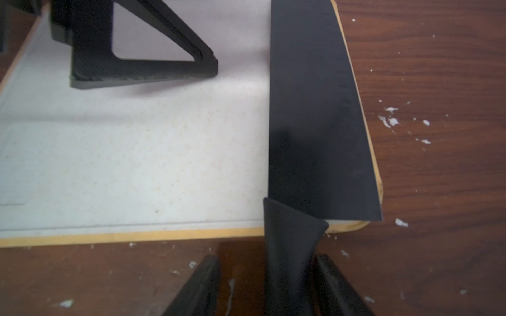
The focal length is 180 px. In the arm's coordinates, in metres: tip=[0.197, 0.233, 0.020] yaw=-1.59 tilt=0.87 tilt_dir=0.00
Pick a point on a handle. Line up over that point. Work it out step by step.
Handle: at (287, 246)
Going straight down, the gripper lands at: (258, 258)
Offset right in the image ≈ 0.016 m
Offset up in the image ≈ 0.006 m
Image right, in the arm's axes = (cos(yaw), sin(yaw)) = (cos(-1.59), sin(-1.59)) = (-0.019, -1.000)
Image up, in the arm's axes = (-sin(yaw), cos(yaw)) = (1.000, -0.019)
Move = offset right × image right + offset up × image up = 0.016 × (-0.019, -1.000) + 0.006 × (1.000, -0.019) = (0.006, -0.016) m
Goal = tip + move = (0.197, 0.233) + (0.006, -0.016) = (0.203, 0.217) m
Length of the move = √(0.006² + (-0.016)²) = 0.017 m
Lined up before moving (within 0.02 m)? 0.017 < 0.02, so yes
